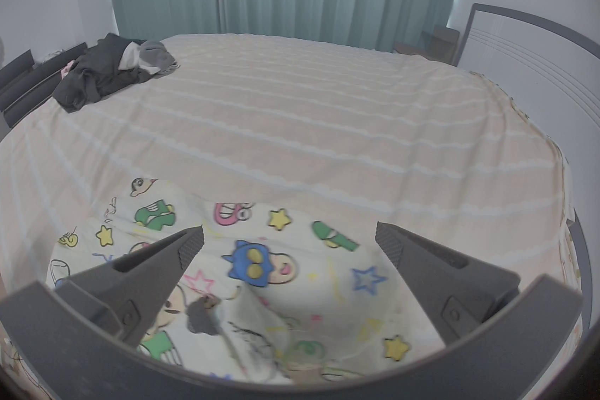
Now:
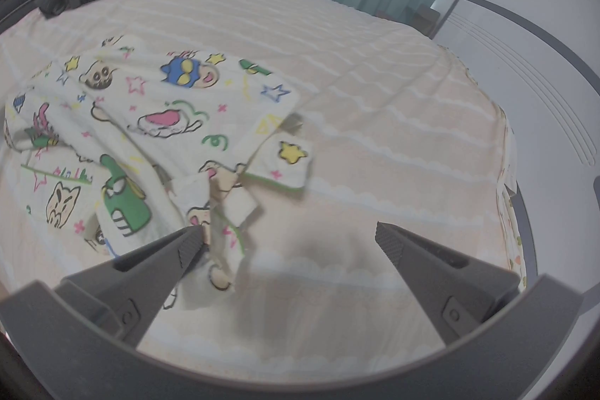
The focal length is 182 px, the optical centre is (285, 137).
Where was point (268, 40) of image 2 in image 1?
[317, 141]
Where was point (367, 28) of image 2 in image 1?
[401, 78]
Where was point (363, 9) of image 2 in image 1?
[382, 46]
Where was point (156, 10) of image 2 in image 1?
[182, 110]
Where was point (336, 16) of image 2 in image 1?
[366, 70]
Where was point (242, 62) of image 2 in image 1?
[314, 225]
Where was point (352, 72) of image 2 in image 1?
[415, 162]
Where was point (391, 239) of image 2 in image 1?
on the gripper
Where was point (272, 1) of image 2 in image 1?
[299, 70]
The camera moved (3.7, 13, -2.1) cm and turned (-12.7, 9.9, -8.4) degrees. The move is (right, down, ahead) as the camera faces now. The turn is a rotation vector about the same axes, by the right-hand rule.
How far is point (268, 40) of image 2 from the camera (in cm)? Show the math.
In image 1: (317, 141)
Lens distortion: too large to triangulate
Estimated depth ~ 32.8 cm
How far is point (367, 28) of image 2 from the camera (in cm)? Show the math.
In image 1: (401, 78)
Lens distortion: too large to triangulate
Estimated depth ~ 59.1 cm
